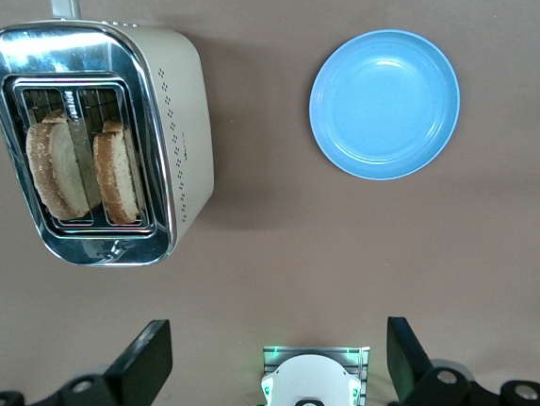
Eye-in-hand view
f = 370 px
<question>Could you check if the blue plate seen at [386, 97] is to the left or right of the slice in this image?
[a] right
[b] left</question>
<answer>a</answer>
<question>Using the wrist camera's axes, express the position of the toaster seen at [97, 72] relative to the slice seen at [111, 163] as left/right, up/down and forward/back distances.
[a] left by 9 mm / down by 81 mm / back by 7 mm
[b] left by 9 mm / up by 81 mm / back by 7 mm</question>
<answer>b</answer>
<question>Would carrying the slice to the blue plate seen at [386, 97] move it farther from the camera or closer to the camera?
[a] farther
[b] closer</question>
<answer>a</answer>
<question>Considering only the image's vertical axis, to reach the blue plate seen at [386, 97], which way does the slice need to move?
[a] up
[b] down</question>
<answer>a</answer>
